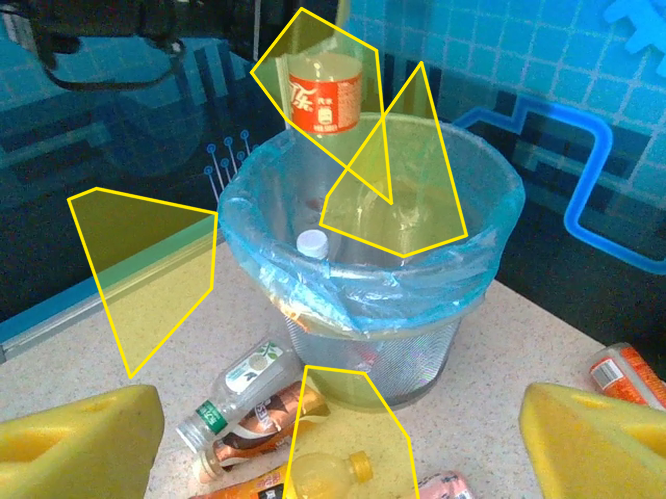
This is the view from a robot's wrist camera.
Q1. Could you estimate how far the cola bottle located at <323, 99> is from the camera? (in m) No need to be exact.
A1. 0.33 metres

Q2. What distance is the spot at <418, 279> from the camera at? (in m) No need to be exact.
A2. 0.31 metres

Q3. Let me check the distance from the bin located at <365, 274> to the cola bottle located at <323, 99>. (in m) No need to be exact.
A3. 0.15 metres

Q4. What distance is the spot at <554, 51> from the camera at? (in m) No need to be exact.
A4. 0.44 metres

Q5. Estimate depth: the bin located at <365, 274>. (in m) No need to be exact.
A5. 0.31 metres

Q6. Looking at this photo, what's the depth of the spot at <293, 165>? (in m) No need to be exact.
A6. 0.46 metres

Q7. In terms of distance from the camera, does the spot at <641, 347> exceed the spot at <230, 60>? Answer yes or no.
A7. No

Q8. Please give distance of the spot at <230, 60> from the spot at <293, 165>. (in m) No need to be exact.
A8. 0.36 metres

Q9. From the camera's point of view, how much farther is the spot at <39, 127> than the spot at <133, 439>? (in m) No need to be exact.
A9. 0.49 metres

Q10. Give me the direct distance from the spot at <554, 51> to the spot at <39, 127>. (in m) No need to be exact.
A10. 0.67 metres

